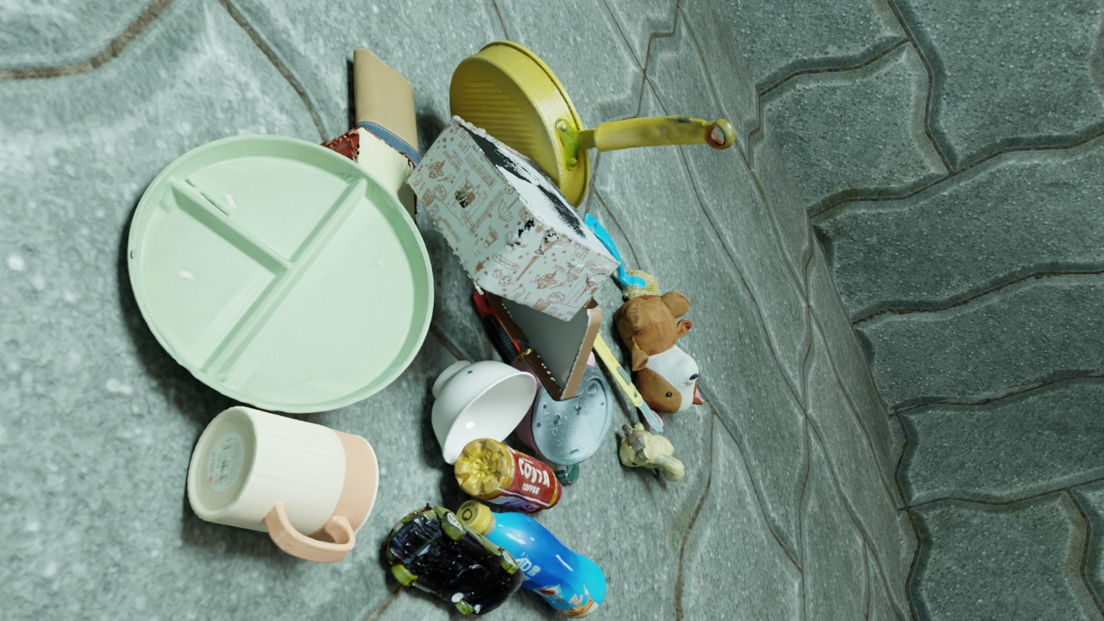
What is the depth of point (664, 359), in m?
1.131
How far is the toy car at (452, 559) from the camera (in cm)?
71.7
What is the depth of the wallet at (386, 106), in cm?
82.4
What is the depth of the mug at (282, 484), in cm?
56.0
